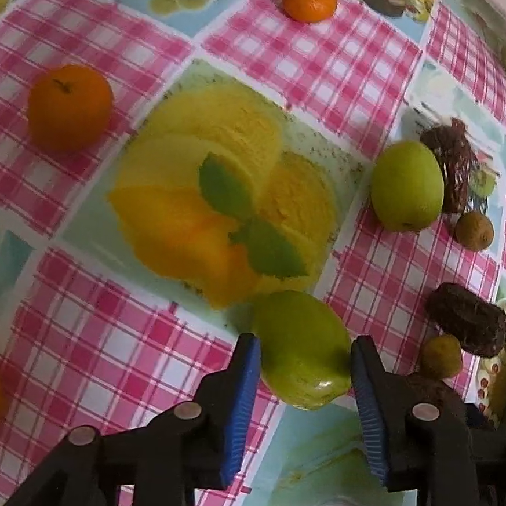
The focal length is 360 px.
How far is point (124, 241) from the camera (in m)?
0.136
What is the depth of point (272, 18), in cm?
18.8
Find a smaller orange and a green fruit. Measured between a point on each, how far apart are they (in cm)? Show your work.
Smaller orange: at (310, 0), depth ≈ 17.5 cm
Green fruit: at (304, 339), depth ≈ 11.8 cm
Difference across the image ≈ 18.0 cm
Depth difference = 17.5 − 11.8 = 5.7 cm
Distance = √(difference across the image² + depth difference²) = √(18.0² + 5.7²) = 18.9 cm
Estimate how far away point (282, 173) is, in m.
0.172
